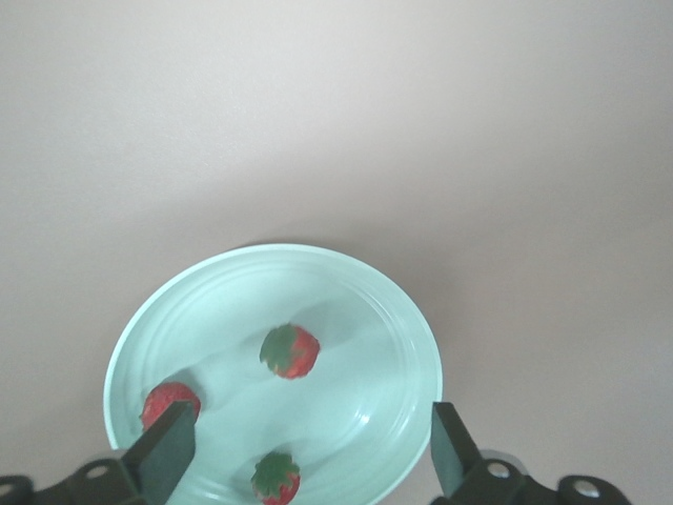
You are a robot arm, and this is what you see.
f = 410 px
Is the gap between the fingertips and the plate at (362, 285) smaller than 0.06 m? no
